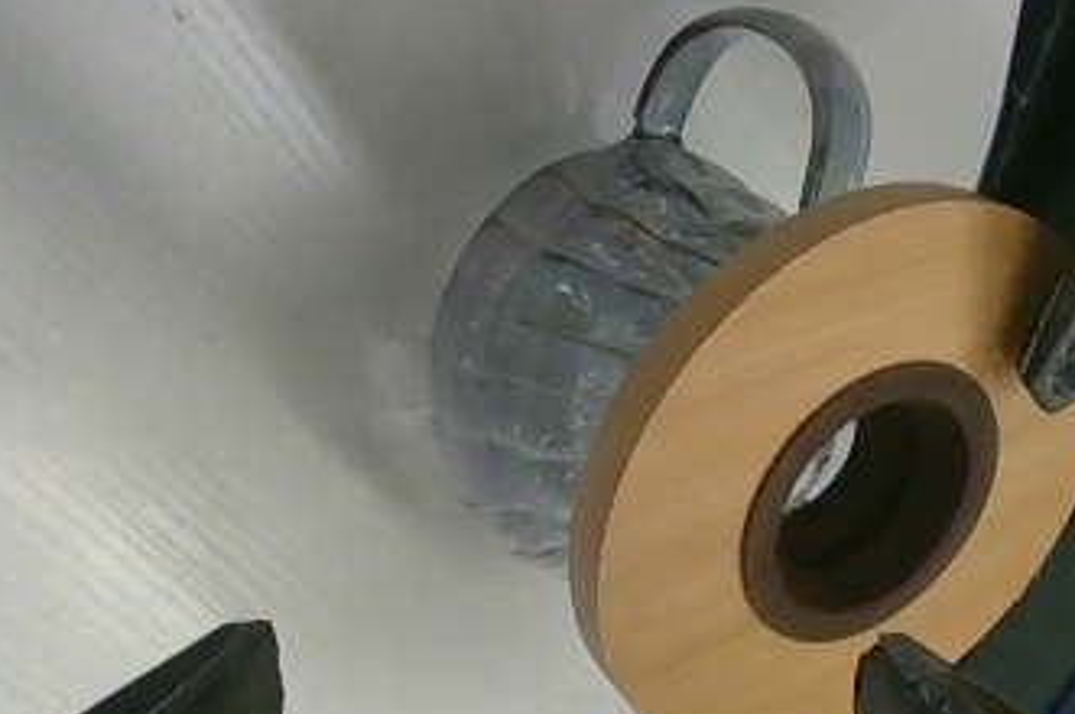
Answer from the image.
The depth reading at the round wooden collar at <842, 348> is 221 mm.
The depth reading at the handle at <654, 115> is 302 mm.
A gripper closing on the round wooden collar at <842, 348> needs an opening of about 112 mm.
